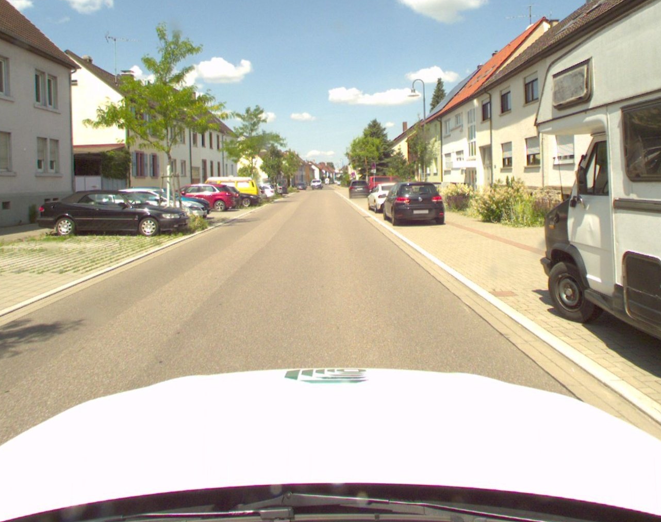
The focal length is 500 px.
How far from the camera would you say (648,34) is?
3.38m

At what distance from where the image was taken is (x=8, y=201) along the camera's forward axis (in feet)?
61.3

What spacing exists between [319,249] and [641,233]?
26.3 feet

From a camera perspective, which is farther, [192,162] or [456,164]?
[192,162]

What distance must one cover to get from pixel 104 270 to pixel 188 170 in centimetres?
3622

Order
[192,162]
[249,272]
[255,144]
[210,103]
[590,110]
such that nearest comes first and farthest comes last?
[590,110] → [249,272] → [210,103] → [255,144] → [192,162]

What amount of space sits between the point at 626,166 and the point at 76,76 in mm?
32629

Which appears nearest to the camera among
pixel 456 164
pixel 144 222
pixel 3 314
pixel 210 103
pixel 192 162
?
pixel 3 314

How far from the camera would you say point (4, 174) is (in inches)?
723

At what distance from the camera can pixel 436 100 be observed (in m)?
74.6

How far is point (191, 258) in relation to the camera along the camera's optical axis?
10752 mm

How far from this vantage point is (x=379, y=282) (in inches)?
301

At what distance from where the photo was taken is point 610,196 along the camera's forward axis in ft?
13.6

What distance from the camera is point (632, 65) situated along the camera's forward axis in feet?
11.8

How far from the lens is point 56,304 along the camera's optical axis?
6875 mm

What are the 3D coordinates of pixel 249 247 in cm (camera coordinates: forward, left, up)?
(1226, 201, 37)

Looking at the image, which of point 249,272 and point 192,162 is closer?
point 249,272

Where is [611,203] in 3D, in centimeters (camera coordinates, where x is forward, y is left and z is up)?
(413, -229, 48)

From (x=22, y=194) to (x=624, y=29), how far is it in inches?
855

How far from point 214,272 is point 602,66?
6.73 m

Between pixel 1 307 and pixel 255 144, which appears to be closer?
pixel 1 307

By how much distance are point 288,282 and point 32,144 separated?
59.0ft

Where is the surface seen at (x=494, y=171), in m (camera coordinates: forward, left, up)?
(28.76, -9.42, 5.17)
